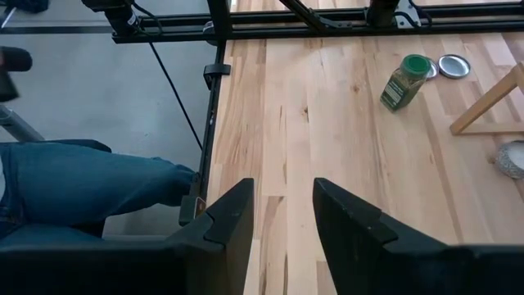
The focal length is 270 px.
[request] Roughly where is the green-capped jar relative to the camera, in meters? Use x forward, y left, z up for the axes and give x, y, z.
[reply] 0.446, -0.247, 0.110
